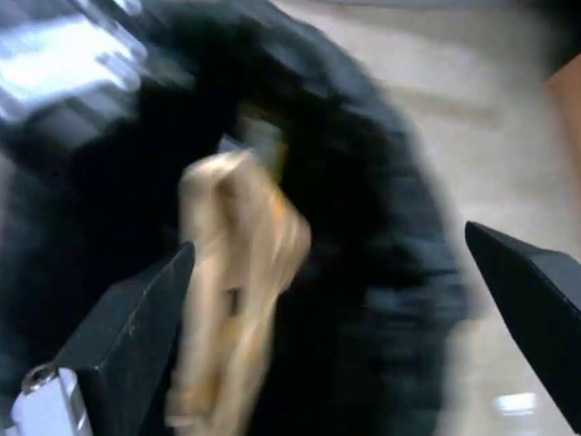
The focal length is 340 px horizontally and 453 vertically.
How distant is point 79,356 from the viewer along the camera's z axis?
79mm

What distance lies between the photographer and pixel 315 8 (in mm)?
689

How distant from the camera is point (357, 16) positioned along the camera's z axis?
2.382 ft

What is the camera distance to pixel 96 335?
0.084 m

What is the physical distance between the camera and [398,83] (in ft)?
2.374

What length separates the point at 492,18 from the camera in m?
0.859

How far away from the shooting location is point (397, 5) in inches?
29.38
